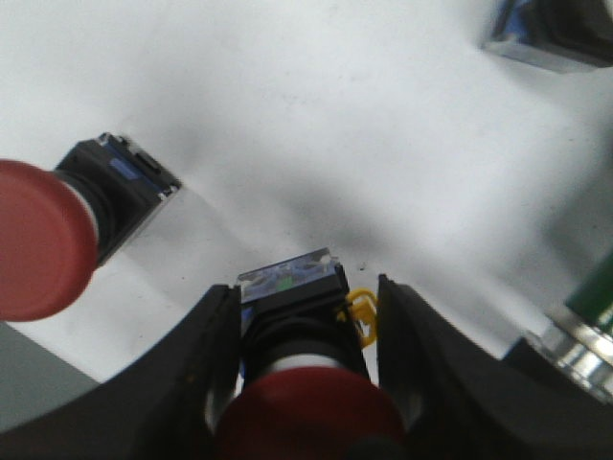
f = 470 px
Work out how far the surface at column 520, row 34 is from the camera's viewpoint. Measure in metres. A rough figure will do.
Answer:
0.15 m.
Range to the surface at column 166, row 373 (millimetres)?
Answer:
It's roughly 79 mm from the lens.
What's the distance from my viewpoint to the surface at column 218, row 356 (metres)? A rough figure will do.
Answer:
Approximately 0.10 m.
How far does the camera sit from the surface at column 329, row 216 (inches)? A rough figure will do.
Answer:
7 in, roughly.
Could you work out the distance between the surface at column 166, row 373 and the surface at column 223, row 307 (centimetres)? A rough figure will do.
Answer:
My estimate is 3 cm.
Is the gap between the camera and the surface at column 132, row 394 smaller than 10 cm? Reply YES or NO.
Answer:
YES.
